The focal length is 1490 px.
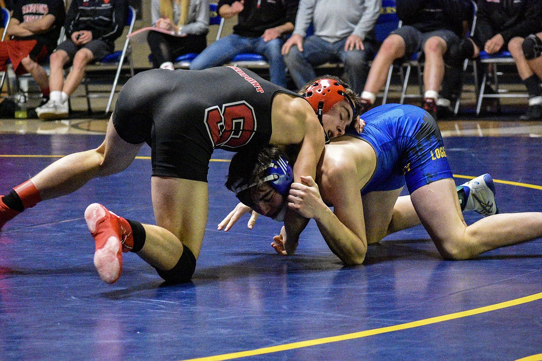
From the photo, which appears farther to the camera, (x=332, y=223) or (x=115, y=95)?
(x=115, y=95)

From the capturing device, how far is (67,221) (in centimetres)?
701

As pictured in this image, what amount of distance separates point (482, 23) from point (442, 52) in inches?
31.5

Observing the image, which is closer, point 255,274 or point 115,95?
point 255,274

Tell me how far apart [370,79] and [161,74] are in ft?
28.9

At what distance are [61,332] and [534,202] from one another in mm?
3936

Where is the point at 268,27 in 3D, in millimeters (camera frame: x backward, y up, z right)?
(-15125, 1551, -21)

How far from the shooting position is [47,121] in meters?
15.8

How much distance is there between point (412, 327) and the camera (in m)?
4.14

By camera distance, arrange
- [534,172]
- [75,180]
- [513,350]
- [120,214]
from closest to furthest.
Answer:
1. [513,350]
2. [75,180]
3. [120,214]
4. [534,172]

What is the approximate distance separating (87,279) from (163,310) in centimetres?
78

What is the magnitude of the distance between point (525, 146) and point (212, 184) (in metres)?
3.38

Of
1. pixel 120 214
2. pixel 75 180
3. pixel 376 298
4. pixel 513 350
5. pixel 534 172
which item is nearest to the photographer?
pixel 513 350

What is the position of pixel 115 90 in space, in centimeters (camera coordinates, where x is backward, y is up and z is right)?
(-1814, 109, -189)

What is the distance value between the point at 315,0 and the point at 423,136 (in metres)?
8.83

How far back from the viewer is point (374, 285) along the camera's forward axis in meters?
5.05

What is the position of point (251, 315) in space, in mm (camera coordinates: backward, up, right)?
(-4398, -398, -58)

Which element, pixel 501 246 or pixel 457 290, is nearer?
pixel 457 290

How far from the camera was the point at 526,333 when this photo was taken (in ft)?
13.2

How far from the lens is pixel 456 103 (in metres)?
15.7

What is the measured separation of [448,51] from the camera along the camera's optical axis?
46.7ft

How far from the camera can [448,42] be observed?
14.2m

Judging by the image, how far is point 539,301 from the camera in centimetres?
459
